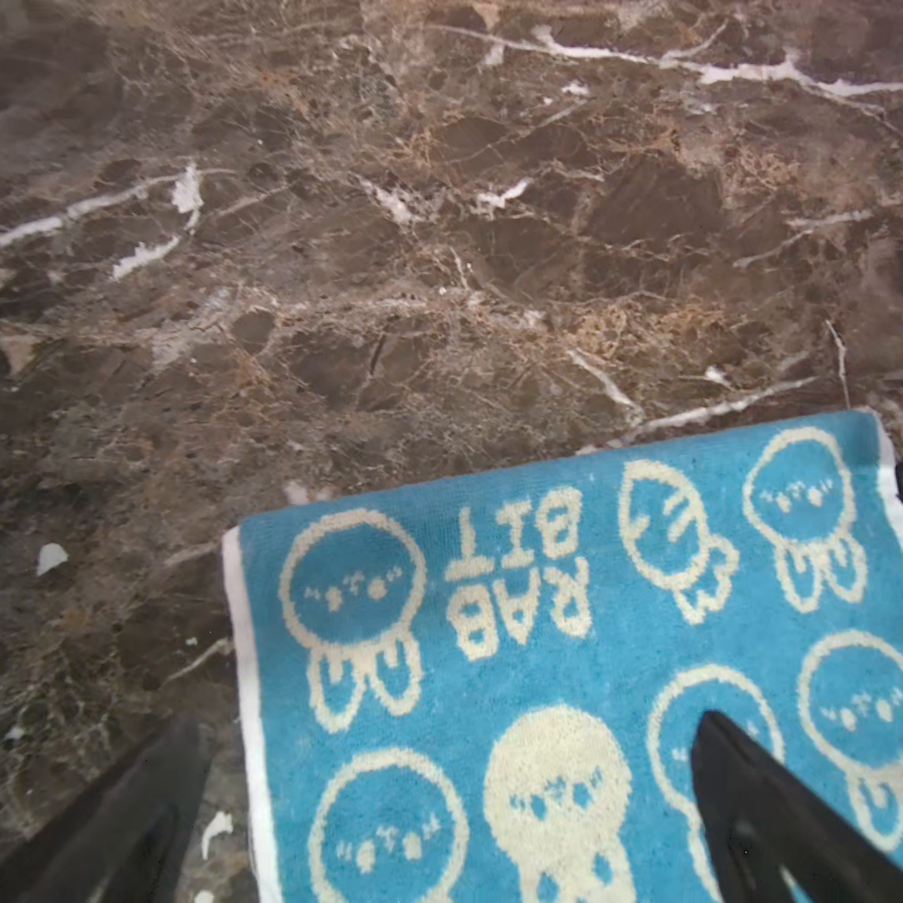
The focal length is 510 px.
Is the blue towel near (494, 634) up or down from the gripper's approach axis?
Down.
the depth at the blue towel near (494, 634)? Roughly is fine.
0.18 metres.
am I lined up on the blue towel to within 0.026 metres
No
